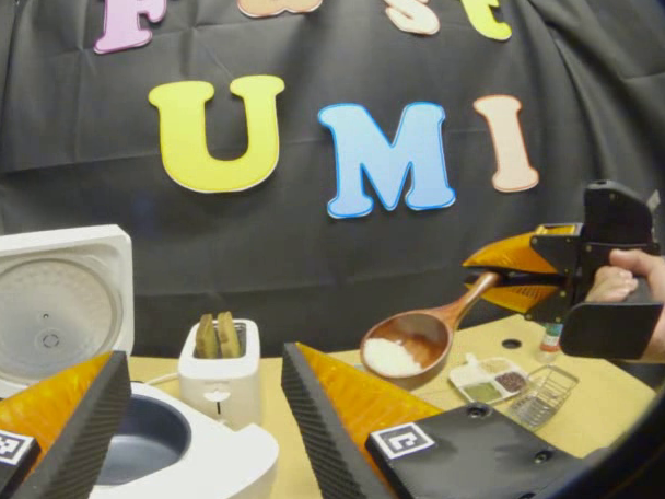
Find the real distance, not the image one, between pixel [25, 1] and pixel [305, 137]. [inches] Round it. Just the number. 45
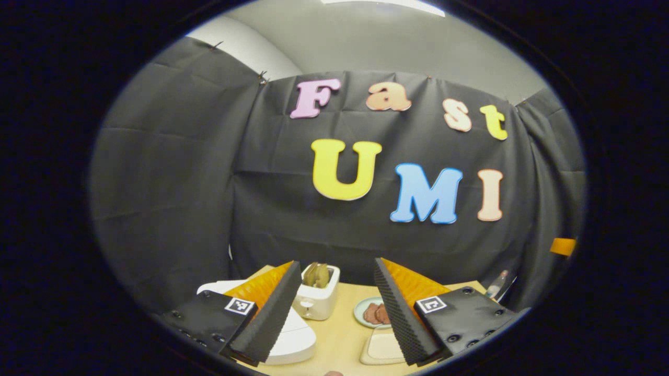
Find the real distance, not the image one, between pixel [211, 250] and pixel [361, 266]. [inches] Round it. Just the number. 27
